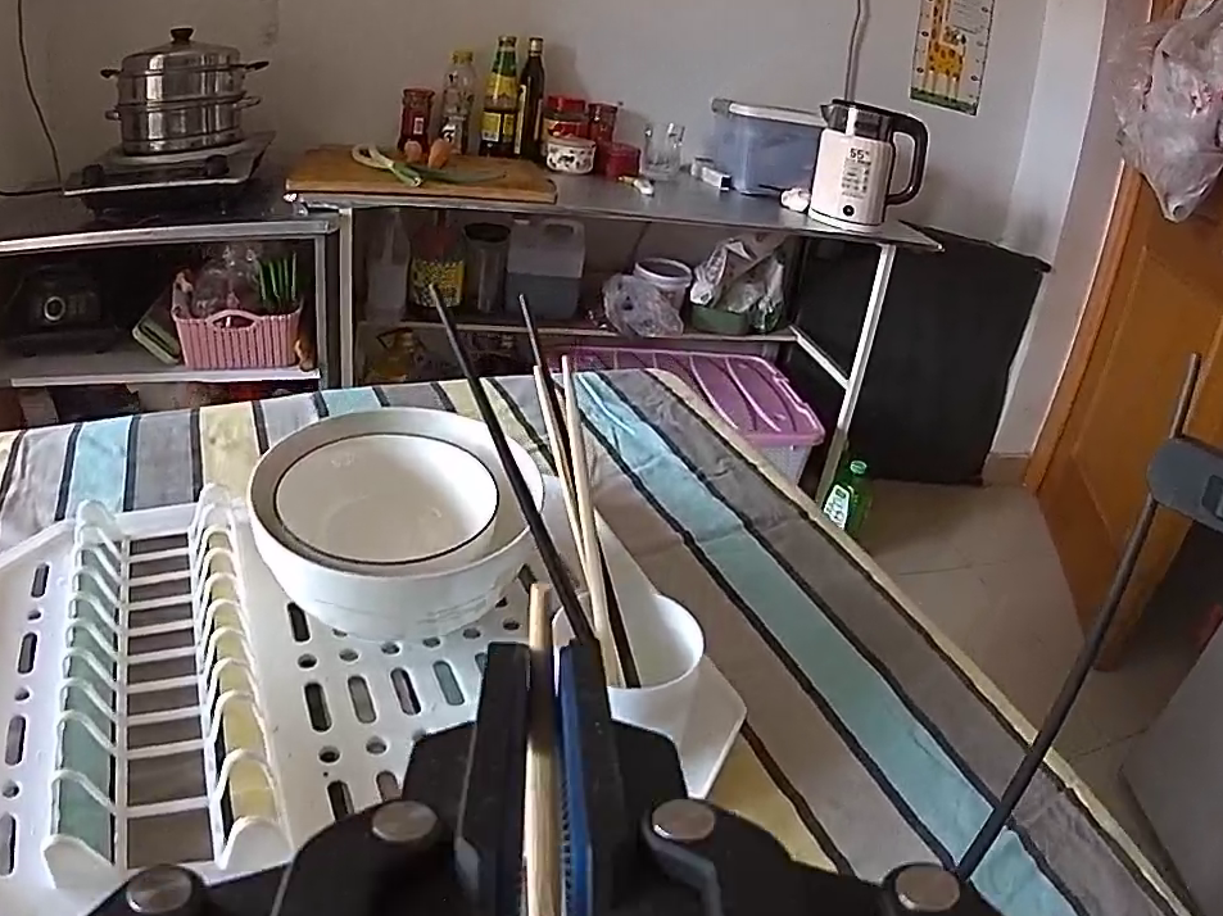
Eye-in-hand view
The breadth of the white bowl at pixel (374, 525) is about 13.2 cm.
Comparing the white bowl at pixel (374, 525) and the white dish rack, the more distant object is the white bowl.
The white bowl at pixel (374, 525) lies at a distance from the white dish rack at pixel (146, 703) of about 15.6 cm.
